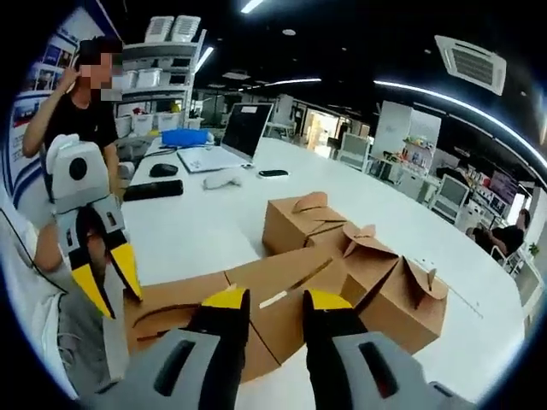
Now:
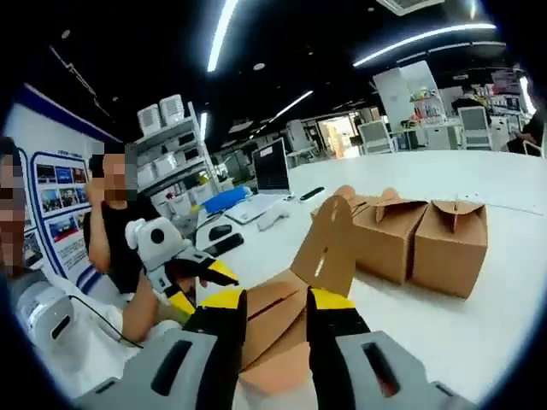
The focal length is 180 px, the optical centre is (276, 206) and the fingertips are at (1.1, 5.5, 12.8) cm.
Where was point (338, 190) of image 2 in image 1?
[311, 194]
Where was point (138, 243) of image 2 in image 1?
[53, 170]
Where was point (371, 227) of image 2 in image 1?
[337, 259]
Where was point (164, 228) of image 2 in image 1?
[90, 160]
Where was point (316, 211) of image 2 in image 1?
[277, 202]
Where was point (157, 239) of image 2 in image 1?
[77, 173]
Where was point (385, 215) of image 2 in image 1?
[353, 251]
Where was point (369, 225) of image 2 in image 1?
[334, 253]
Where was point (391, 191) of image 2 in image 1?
[370, 229]
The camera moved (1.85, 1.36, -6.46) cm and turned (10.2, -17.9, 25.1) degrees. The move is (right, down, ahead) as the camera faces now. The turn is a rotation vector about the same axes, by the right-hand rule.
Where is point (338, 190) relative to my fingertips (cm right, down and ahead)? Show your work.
Same point in image 1: (311, 194)
Lens distortion: small
With the camera's turn undone = (311, 194) rotated by (-10.2, 17.9, -25.1) degrees = (371, 197)
Disparity in x = 371 − 338 = 33 px
Pixels from centre = 371 − 276 = 95 px
Depth = (focal length × move right − pixels from centre × move ahead) ÷ disparity = (180 × 1.85 − 95 × (-6.46)) ÷ 33 = (333 − (-613.7)) ÷ 33 = 946.7 ÷ 33 = 28.7 cm
Right of the camera ≈ 10.4 cm
Down from the camera ≈ -2.5 cm
Offset = (right, down, depth) − fingertips = (10.4, -2.5, 28.7) − (1.1, 5.5, 12.8) = (9.3, -8.0, 15.9) cm
Would the fingertips close on that exact spot? no
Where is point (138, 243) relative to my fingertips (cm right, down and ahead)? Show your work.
Same point in image 1: (53, 170)
Lens distortion: too large to triangulate
Depth by eye ≈ 18.4 cm
Right of the camera ≈ -18.5 cm
Down from the camera ≈ 4.9 cm
Offset = (right, down, depth) − fingertips = (-18.5, 4.9, 18.4) − (1.1, 5.5, 12.8) = (-19.6, -0.6, 5.6) cm
Would the fingertips close on that exact spot? no
